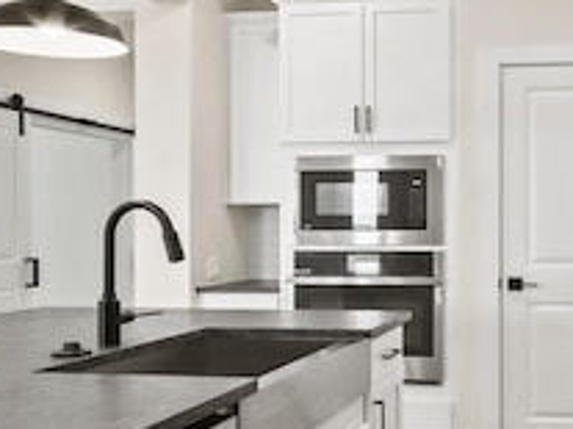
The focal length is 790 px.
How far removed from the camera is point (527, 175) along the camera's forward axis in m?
3.84

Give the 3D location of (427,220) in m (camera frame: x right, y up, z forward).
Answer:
(0.74, -0.03, 4.07)

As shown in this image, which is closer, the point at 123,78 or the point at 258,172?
the point at 258,172

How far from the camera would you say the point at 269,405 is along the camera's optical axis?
1.76 m

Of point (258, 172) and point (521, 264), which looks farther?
point (258, 172)

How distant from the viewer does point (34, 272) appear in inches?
214

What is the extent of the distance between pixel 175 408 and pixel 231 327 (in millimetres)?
1067

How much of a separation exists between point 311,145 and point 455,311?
119cm

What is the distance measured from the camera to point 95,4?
15.3 ft

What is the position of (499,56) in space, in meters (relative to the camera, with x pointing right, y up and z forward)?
(1.07, 0.80, 3.88)

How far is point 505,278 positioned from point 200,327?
194cm

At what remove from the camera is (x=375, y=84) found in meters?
4.21

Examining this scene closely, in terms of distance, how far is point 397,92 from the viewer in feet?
13.7

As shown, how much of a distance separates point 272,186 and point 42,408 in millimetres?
3349

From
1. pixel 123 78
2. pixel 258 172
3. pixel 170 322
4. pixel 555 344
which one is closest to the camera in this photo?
pixel 170 322

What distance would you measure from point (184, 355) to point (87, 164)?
11.8ft

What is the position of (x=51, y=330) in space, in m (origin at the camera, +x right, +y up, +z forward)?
(-0.63, -0.33, 2.50)

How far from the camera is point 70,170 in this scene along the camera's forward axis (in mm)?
5679

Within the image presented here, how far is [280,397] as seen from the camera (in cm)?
181

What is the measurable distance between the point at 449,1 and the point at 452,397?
206 centimetres

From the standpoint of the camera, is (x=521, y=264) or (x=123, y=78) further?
(x=123, y=78)

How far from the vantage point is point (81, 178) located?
5.74 meters

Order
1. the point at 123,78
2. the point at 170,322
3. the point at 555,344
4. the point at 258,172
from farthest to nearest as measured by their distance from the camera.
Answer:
the point at 123,78 → the point at 258,172 → the point at 555,344 → the point at 170,322
